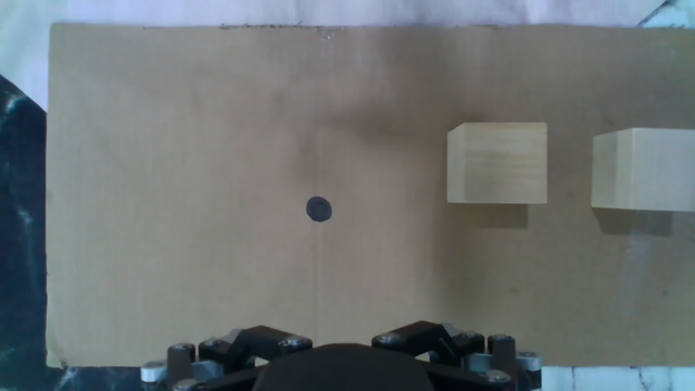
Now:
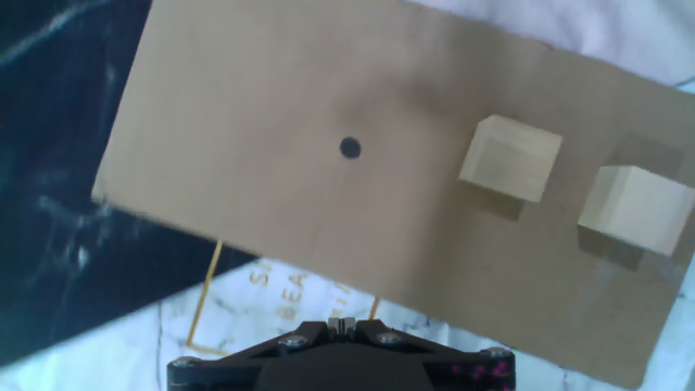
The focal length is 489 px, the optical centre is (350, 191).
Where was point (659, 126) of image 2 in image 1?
[640, 73]
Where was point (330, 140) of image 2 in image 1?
[294, 206]
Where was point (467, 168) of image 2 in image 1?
[453, 190]
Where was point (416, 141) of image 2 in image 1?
[387, 176]
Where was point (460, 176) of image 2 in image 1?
[449, 199]
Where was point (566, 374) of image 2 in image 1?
[640, 372]
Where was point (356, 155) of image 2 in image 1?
[328, 215]
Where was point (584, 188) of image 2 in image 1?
[585, 165]
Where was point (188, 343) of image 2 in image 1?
out of view
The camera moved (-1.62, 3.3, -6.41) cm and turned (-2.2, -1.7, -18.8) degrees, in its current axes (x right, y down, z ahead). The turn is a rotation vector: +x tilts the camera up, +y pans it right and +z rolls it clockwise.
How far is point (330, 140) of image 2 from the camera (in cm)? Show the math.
In image 1: (294, 206)
Lens distortion: small
With the camera's turn undone = (294, 206) rotated by (2.2, 1.7, 18.8) degrees = (310, 171)
Disparity in y = 171 − 140 = 31 px
Pixels from centre = 171 − 191 = -20 px
Depth = (focal length × move down − pixels from centre × move ahead) ÷ disparity = (489 × 3.3 − (-20) × (-6.41)) ÷ 31 = (1613.7 − 128.2) ÷ 31 = 1485.5 ÷ 31 = 47.9 cm
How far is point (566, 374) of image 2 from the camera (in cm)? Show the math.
In image 1: (640, 372)
Lens distortion: small
With the camera's turn undone = (640, 372) rotated by (2.2, 1.7, 18.8) degrees = (583, 439)
Disparity in y = 439 − 374 = 65 px
Pixels from centre = 439 − 191 = 248 px
Depth = (focal length × move down − pixels from centre × move ahead) ÷ disparity = (489 × 3.3 − 248 × (-6.41)) ÷ 65 = (1613.7 − (-1589.68)) ÷ 65 = 3203.38 ÷ 65 = 49.3 cm
